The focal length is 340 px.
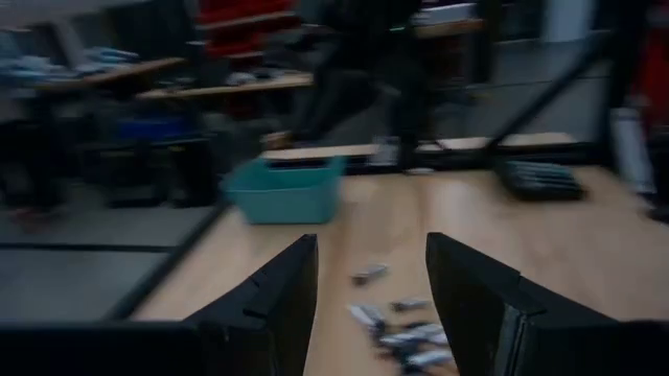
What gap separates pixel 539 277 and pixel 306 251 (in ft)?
1.40

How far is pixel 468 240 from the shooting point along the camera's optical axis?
49.5cm

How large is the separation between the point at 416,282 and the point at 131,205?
2.92 metres

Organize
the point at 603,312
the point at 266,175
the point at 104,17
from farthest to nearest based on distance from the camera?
the point at 104,17
the point at 266,175
the point at 603,312

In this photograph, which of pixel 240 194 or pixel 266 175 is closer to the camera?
pixel 240 194

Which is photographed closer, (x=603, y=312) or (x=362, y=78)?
(x=362, y=78)

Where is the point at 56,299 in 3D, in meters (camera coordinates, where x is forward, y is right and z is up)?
(1.822, -1.522, -0.591)

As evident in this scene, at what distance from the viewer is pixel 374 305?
41.4cm

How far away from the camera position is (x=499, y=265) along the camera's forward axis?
8.0cm

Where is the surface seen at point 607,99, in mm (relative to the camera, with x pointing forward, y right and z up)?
(587, 476, 160)

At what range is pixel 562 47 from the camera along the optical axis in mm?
4591

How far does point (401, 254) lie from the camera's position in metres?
0.49

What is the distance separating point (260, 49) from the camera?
10.803 ft

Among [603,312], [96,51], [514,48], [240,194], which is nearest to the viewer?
[603,312]

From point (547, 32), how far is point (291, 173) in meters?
5.34

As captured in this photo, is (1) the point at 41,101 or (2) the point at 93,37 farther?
(2) the point at 93,37

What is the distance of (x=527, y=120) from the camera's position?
0.63 metres

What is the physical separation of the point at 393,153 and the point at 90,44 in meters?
4.81

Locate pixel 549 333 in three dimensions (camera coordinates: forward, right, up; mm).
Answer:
(52, 33, -22)

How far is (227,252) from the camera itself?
561 millimetres

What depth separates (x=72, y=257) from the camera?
85.95 inches

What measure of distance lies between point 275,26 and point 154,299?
3344mm

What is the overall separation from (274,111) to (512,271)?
3.28 m
